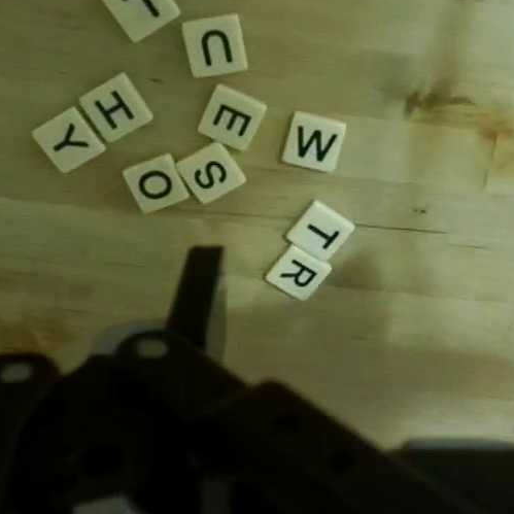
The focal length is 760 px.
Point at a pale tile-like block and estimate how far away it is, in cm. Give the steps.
Position in the image: (233, 114)
Edge pixels: (207, 107), (257, 129)
Apparent size = sqrt((257 - 207)^2 + (129 - 107)^2) = 55 px
Physical size ≈ 1.9 cm
Distance = focal length * physical size / apparent size = 760 * 1.9 / 55 = 26.3 cm
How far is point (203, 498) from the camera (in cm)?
9.7
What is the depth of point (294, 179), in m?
0.273
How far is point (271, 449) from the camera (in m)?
0.086
